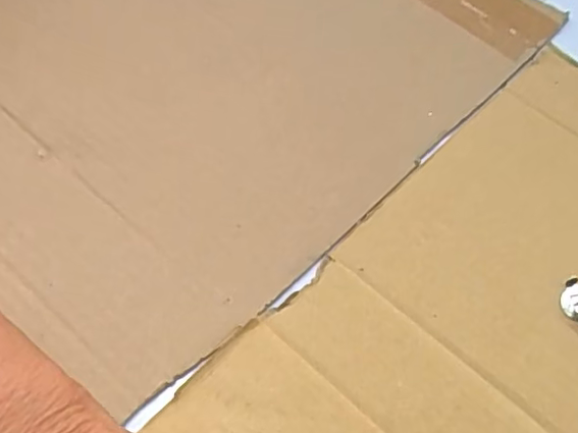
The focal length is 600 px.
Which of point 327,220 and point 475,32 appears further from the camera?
point 475,32

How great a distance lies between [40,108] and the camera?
0.325 meters

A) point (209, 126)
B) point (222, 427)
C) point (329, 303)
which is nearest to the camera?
point (222, 427)

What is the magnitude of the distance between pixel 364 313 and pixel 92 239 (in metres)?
0.128

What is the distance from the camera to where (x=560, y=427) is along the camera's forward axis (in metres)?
0.230

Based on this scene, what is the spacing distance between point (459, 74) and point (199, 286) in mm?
184

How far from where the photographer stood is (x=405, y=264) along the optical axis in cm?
27.3

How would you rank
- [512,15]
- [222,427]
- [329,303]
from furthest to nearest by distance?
[512,15] > [329,303] > [222,427]

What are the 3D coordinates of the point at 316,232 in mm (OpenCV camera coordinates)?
(13, 8, 282)

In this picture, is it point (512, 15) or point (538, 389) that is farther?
point (512, 15)

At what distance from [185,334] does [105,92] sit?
0.148 metres

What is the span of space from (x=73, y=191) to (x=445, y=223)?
17.8cm

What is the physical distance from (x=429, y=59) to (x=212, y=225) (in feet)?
0.506

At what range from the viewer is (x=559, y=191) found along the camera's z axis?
0.294m

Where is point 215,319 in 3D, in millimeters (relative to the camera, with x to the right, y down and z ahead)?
(-31, 45, 261)

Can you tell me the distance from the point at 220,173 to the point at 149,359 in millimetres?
100

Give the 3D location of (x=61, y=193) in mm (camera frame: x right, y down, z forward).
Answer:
(-107, -10, 298)

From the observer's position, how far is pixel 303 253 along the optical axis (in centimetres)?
27.7

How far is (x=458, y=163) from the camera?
30.4cm

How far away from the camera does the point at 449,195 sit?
0.957ft

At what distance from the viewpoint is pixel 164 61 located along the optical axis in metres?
0.348

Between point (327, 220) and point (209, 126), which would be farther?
point (209, 126)

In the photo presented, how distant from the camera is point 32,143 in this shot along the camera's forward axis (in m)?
0.313
